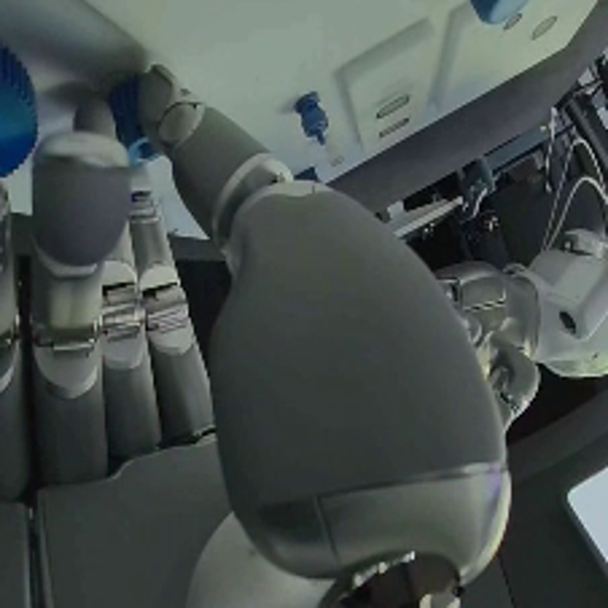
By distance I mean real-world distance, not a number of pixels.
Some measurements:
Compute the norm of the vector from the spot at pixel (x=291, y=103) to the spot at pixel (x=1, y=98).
Around 5.3 inches.

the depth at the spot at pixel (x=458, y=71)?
Around 8.1 inches.

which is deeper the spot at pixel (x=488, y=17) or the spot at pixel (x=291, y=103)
The spot at pixel (x=291, y=103).

